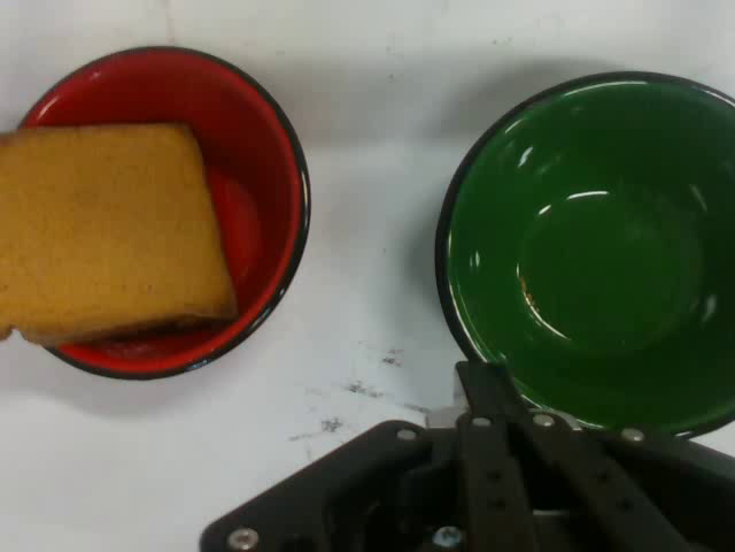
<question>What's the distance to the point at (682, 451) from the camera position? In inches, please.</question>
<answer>approx. 5.0 inches</answer>
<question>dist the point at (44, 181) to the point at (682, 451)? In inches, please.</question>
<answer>approx. 11.2 inches</answer>
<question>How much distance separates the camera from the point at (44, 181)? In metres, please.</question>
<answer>approx. 0.315 metres</answer>
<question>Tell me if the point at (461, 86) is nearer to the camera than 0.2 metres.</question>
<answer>no</answer>
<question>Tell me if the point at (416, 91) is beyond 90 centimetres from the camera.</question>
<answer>no</answer>
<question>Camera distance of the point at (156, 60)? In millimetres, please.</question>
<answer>approx. 325 millimetres</answer>
